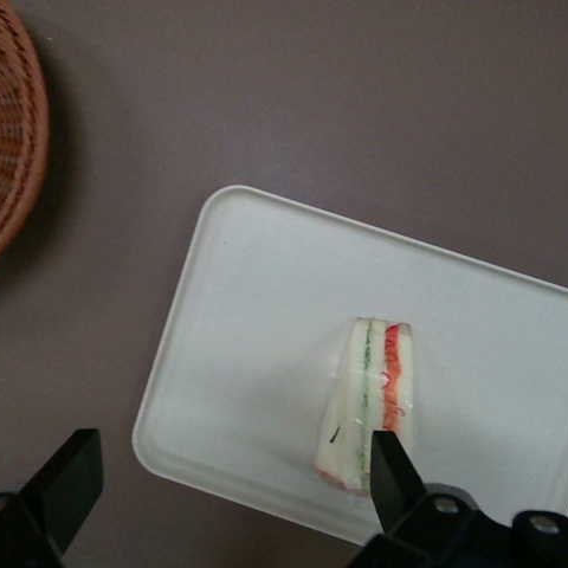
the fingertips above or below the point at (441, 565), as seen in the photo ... Above
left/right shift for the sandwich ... Right 0.089 m
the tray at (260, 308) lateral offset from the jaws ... Right 0.002 m
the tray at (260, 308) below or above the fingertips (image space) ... Above
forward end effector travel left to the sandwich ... 0.182 m
